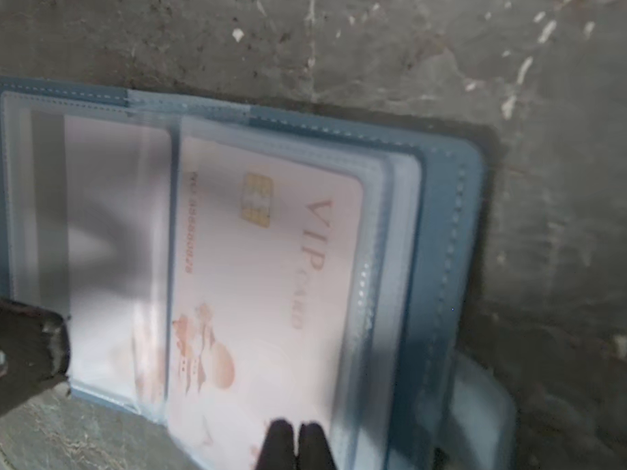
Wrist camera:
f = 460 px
**Question:** please estimate depth for point 374,340
Measure in millimeters.
**Answer:** roughly 104 mm

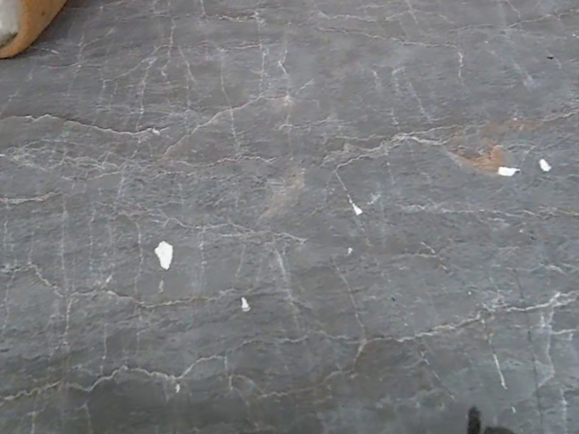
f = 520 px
**Question:** please estimate depth for point 506,363
Measure in millimeters.
**Answer:** roughly 168 mm

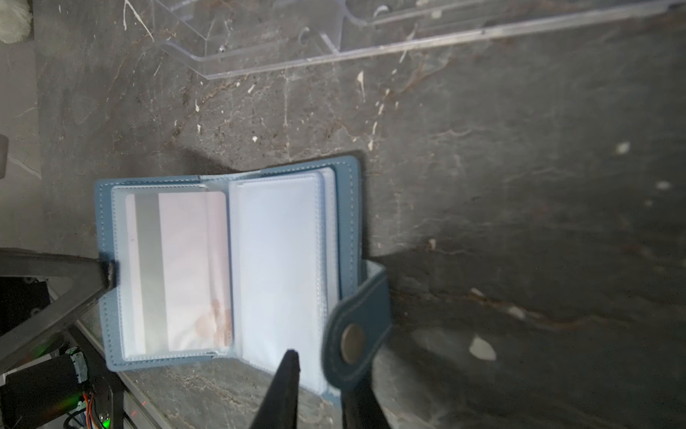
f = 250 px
**Question:** please estimate depth for point 231,66
Measure in millimeters.
**Answer:** roughly 145 mm

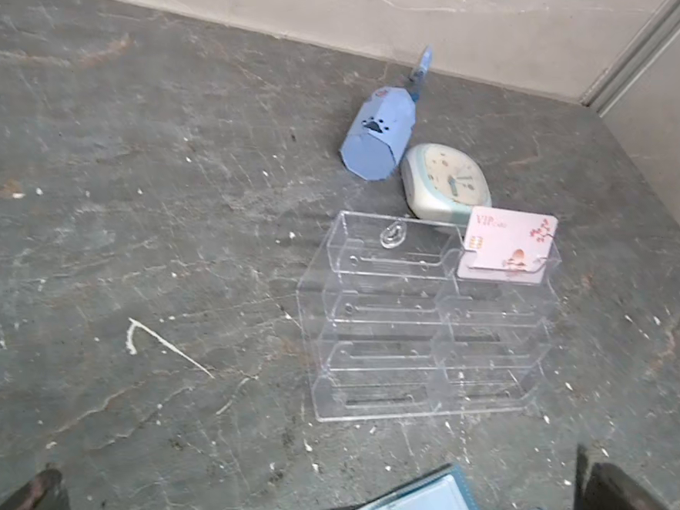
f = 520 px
**Question:** please estimate depth for point 205,3
Measure in millimeters.
**Answer:** roughly 604 mm

